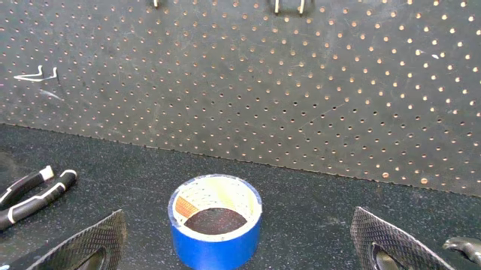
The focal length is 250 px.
1. If the photo is cropped starting at the upper edge, would the tape roll at <221, 250> be removed before the black grip at <39, 201>? Answer in JSON.
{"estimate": "no"}
2. From the middle of the image, which direction, left or right, should a sideways sweep go so that it meets the pegboard at <331, 90> on its way to the border? Answer in JSON.
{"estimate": "right"}
3. If you push the black grip at <39, 201> sideways from its right side, as seen from the camera, does it move toward the gripper or away from the gripper? Answer in JSON.
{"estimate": "away from the gripper"}
4. When handing tools across in bottom-to-top image order, which of the black grip at <39, 201> or the tape roll at <221, 250> passes over first? Answer in JSON.
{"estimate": "the tape roll"}
5. To tow the black grip at <39, 201> farther from the tape roll at <221, 250>, which way should the robot drag it, left or right? Answer in JSON.
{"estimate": "left"}
